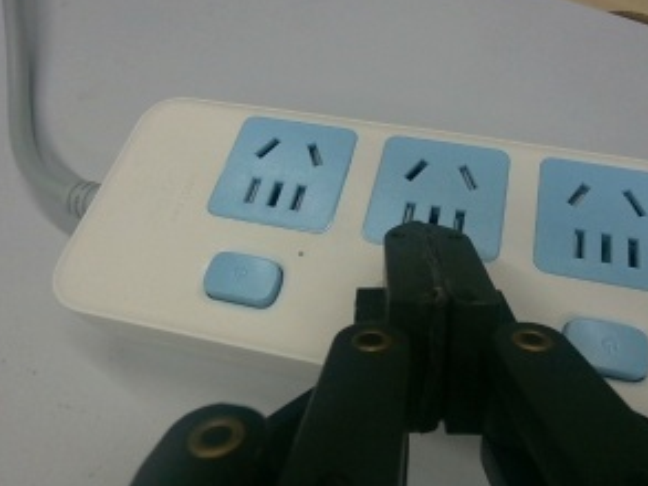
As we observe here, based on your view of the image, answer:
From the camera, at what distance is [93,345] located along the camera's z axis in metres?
0.150

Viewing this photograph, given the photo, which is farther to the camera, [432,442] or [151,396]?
[151,396]

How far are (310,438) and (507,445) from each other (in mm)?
31

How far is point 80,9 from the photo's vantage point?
0.230 metres

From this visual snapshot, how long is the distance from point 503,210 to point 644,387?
0.050 m

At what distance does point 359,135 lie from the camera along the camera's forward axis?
135 millimetres

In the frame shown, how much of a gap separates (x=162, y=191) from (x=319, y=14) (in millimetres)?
120

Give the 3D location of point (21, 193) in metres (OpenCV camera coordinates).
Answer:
(-0.106, -0.018, 0.182)

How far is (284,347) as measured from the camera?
11.0 cm

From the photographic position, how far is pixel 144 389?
0.141 meters

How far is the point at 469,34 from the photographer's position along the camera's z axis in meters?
0.192

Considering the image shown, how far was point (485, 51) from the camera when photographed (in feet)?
0.609

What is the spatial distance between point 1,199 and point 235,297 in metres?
0.116

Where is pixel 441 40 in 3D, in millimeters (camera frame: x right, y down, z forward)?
(48, -83, 192)

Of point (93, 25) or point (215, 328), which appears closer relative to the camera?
point (215, 328)

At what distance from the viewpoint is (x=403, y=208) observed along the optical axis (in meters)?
0.122

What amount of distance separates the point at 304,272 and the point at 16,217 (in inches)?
4.62

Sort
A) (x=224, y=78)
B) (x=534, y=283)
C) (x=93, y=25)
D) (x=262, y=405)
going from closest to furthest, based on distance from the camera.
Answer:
(x=534, y=283) < (x=262, y=405) < (x=224, y=78) < (x=93, y=25)

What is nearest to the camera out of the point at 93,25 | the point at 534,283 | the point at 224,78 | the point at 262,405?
the point at 534,283

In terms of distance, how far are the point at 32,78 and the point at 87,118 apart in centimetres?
3.8

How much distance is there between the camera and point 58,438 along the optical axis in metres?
0.138

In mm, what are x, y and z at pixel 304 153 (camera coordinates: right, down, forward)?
(-5, -25, 134)
